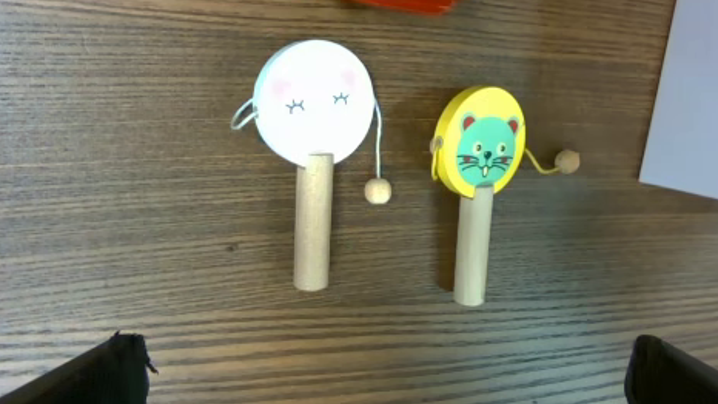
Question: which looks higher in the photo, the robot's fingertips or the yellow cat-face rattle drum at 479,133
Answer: the yellow cat-face rattle drum at 479,133

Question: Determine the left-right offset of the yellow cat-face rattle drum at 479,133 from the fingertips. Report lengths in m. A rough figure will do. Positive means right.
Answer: 0.04

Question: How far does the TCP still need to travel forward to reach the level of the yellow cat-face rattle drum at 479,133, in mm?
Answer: 135

